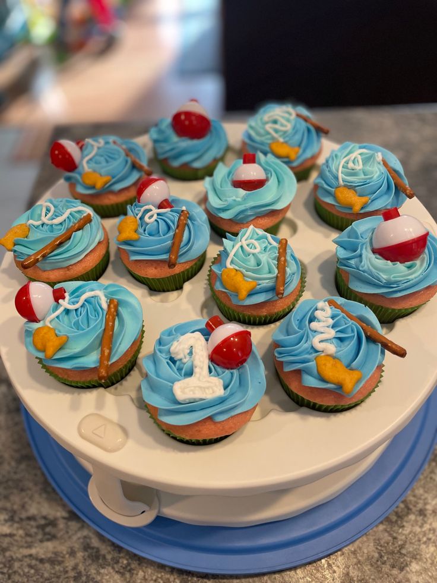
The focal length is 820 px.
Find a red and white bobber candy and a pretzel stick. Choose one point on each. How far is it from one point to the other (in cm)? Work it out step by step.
Red and white bobber candy: pixel (399, 237), depth ≈ 49.6 cm
Pretzel stick: pixel (107, 340), depth ≈ 48.2 cm
Gap across the image ≈ 18.6 cm
Depth gap = 49.6 − 48.2 = 1.4 cm
Straight-line distance = √(gap across the image² + depth gap²) = √(18.6² + 1.4²) = 18.7 cm
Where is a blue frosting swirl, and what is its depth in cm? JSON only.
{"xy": [174, 371], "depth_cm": 47.2}
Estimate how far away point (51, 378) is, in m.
0.505
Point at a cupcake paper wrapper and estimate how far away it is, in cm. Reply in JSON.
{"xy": [96, 381], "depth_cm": 49.7}
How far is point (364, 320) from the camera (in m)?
0.490
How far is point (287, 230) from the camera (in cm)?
60.6
